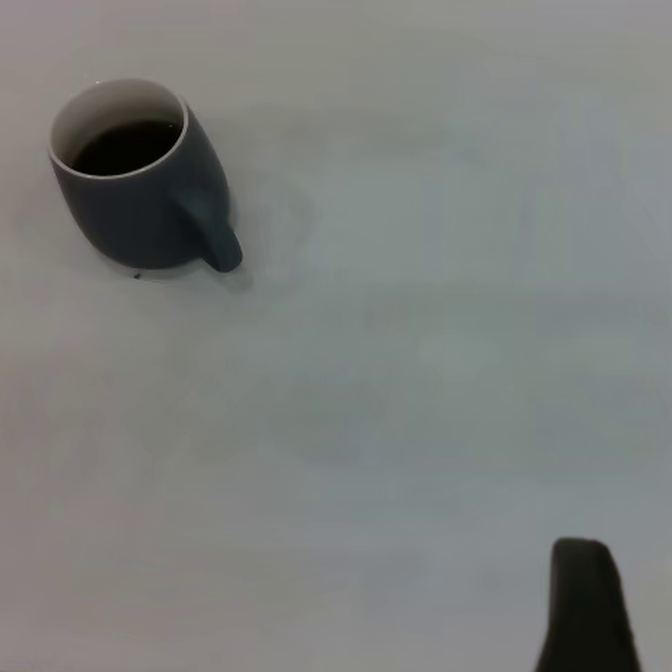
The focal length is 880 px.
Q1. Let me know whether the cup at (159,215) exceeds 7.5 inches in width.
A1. No.

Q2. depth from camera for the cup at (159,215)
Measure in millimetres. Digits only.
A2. 518

